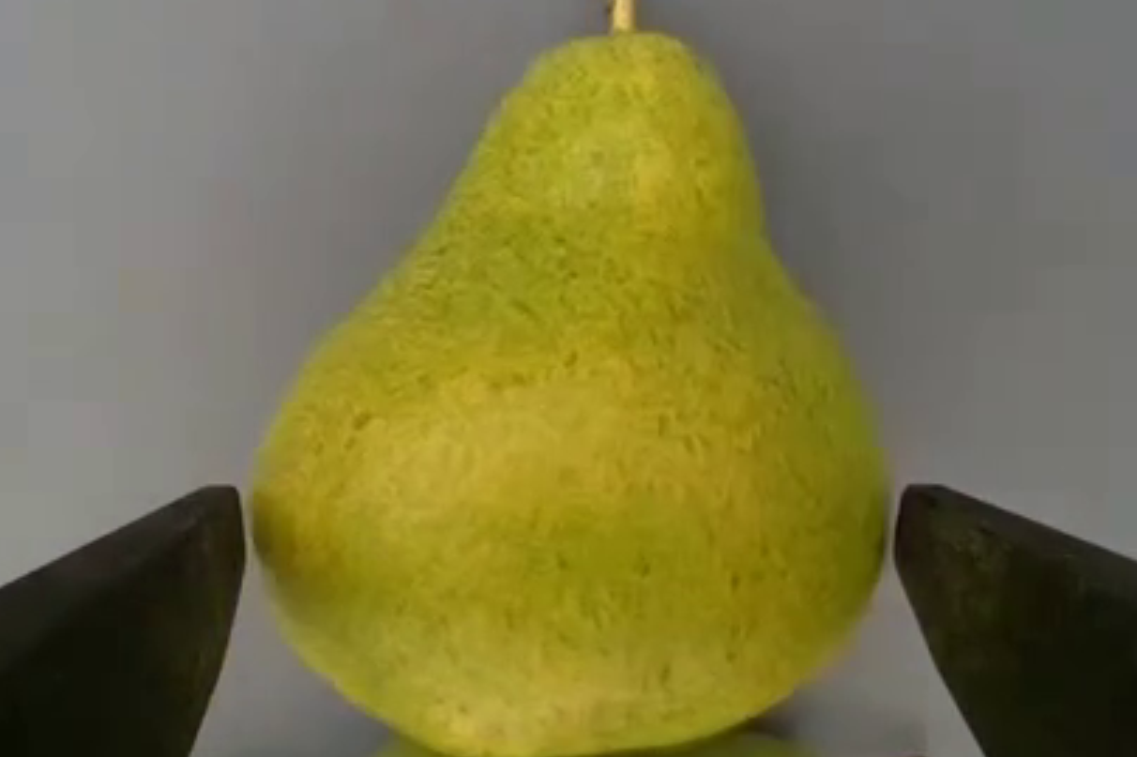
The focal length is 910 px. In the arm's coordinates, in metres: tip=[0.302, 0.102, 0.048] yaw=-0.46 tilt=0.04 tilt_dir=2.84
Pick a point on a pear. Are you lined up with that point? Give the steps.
Pear: at (569, 493)
Spot straight below the gripper: (569, 536)
Offset right in the image ≈ 0.000 m
Offset up in the image ≈ 0.012 m
Image right, in the arm's axes = (cos(yaw), sin(yaw)) = (cos(-0.46), sin(-0.46)) = (0.896, -0.444)
Image up, in the arm's axes = (-sin(yaw), cos(yaw)) = (0.444, 0.896)
Move = offset right * image right + offset up * image up = 0.000 * (0.896, -0.444) + 0.012 * (0.444, 0.896) = (0.005, 0.011) m
Target = tip + move = (0.302, 0.102) + (0.005, 0.011) = (0.307, 0.113) m
Distance to move = sqrt(0.005^2 + 0.011^2) = 0.012 m
Lined up (within 0.02 m)? 0.012 < 0.02, so yes
